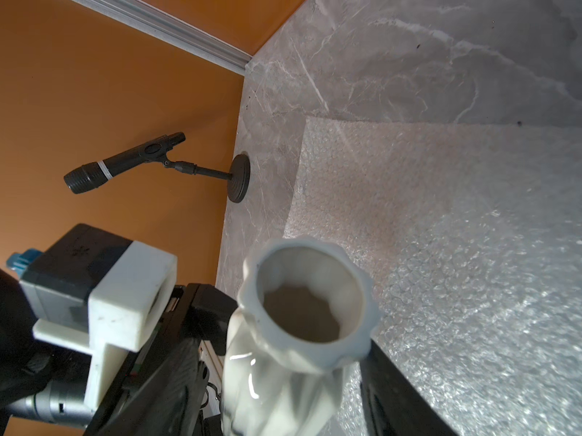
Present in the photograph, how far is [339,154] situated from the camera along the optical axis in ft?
1.07

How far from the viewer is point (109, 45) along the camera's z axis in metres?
0.55

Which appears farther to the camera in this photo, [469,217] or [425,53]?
[425,53]

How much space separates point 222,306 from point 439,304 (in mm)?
175

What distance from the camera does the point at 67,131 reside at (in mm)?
527

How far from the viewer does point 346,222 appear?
302 mm

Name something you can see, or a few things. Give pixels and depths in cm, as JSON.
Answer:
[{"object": "round stand", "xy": [239, 179], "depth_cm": 57.5}]

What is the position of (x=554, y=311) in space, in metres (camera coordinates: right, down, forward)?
(0.157, 0.052, 0.156)

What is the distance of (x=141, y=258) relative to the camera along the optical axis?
0.354ft

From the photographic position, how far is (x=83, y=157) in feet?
1.79

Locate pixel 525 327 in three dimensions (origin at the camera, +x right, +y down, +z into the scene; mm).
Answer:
(149, 65, 166)

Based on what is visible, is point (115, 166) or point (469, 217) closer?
point (469, 217)

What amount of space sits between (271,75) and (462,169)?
451 mm

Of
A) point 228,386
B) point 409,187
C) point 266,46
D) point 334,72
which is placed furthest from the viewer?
point 266,46

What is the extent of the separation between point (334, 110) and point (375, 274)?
0.21 meters

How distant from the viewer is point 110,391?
13.0 cm

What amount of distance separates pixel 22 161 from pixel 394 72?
728 mm

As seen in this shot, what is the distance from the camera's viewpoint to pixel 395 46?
270 mm
